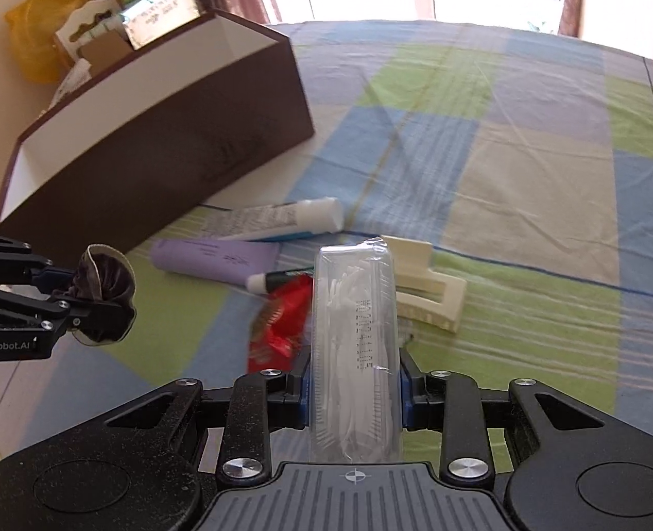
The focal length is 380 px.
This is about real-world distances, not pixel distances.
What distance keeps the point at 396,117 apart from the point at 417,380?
1.138 feet

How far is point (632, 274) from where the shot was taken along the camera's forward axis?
0.23 meters

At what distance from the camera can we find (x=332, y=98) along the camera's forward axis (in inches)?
17.14

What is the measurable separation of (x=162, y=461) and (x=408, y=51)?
0.55 metres

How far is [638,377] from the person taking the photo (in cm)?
18.5

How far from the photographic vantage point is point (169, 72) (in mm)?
475

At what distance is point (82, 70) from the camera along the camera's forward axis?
90.3cm

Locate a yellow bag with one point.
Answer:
(39, 37)

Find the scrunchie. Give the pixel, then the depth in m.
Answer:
(119, 279), 0.224 m

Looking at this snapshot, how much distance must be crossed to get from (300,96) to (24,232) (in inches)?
11.84

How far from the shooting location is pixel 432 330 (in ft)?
0.81

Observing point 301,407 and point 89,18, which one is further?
point 89,18

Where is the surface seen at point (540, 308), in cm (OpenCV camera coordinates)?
(14.7, 3.0, 23.5)

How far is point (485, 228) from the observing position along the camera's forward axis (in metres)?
0.28

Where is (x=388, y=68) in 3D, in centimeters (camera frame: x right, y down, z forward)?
(7.8, -25.8, 45.4)

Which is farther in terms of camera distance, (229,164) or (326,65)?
(326,65)

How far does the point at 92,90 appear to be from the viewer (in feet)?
1.39

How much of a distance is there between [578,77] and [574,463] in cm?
51.1

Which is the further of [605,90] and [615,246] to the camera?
[605,90]
